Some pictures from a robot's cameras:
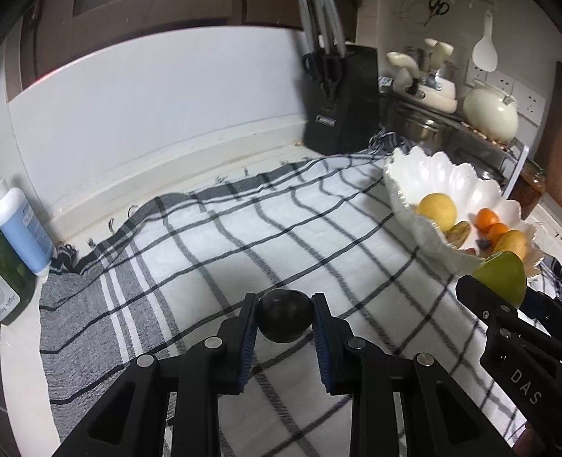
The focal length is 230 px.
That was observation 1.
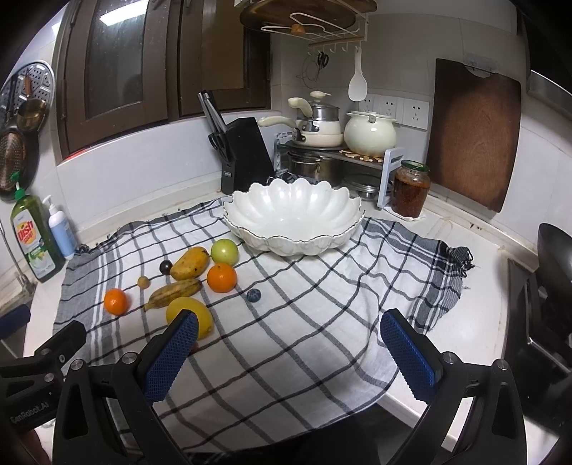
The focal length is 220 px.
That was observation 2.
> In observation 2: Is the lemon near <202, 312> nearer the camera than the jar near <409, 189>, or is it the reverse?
lemon
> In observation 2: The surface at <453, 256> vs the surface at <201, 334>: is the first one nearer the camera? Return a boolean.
False
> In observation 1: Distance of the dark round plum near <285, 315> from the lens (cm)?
10.2
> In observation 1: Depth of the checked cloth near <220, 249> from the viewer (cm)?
24.6
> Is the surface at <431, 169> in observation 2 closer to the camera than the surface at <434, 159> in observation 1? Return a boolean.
False
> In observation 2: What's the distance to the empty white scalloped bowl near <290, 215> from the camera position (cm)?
52.5
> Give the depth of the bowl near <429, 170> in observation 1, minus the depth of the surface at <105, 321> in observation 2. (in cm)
8.4
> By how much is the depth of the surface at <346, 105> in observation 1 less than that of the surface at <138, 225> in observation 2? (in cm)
13.9
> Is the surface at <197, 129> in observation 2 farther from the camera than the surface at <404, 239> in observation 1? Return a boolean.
True
